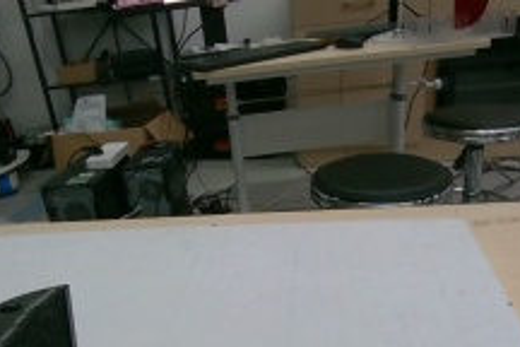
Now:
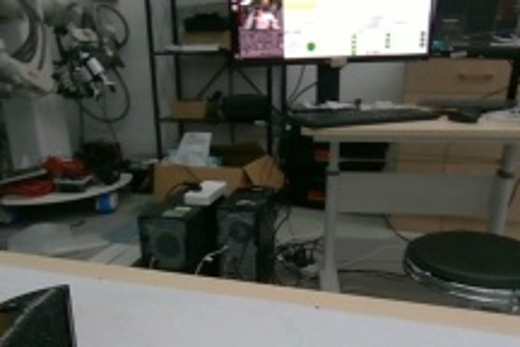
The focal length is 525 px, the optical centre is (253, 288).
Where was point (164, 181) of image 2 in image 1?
[64, 151]
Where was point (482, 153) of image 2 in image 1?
[374, 79]
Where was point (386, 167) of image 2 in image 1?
[287, 105]
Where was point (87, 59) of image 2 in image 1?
out of view
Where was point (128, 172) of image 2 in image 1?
[25, 148]
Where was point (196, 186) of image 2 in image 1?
[96, 150]
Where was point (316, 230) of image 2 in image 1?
[227, 179]
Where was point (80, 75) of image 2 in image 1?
out of view
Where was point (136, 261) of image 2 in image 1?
hidden
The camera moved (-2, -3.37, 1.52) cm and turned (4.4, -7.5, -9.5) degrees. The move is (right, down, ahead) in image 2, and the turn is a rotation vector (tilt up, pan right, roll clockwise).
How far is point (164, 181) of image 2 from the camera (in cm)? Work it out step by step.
Match in image 1: (64, 151)
Lens distortion: small
Corrected for the turn = (64, 151) rotated by (-4.4, 7.5, 9.5) degrees = (161, 175)
Parallax in y = 175 − 181 = -6 px, too small to triangulate
Depth ≈ 274.1 cm
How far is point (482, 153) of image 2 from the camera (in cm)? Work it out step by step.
Match in image 1: (374, 79)
Lens distortion: small
Corrected for the turn = (374, 79) rotated by (-4.4, 7.5, 9.5) degrees = (475, 145)
Parallax in y = 145 − 153 = -8 px, too small to triangulate
Depth ≈ 234.6 cm
